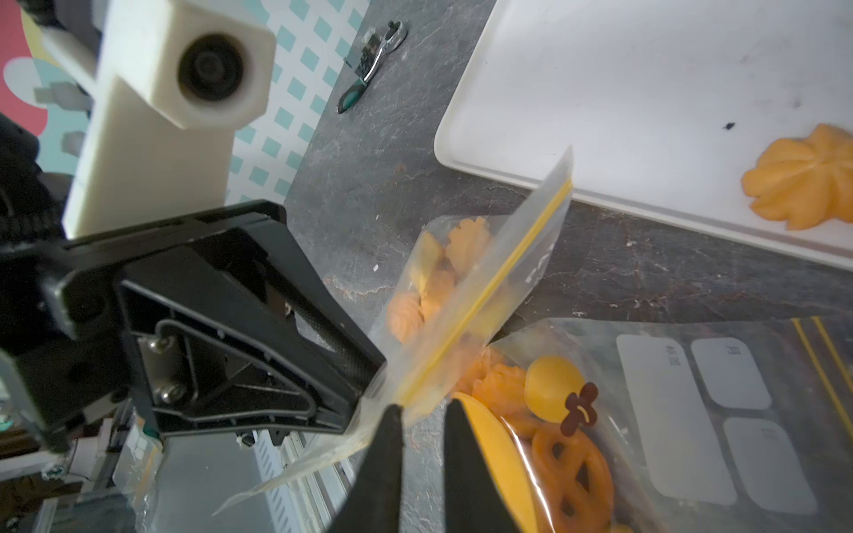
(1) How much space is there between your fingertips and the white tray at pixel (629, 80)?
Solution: About 237 millimetres from the white tray at pixel (629, 80).
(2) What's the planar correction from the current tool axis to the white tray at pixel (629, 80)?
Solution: The sideways and vertical offset from the gripper's axis to the white tray at pixel (629, 80) is 138 millimetres right and 98 millimetres up.
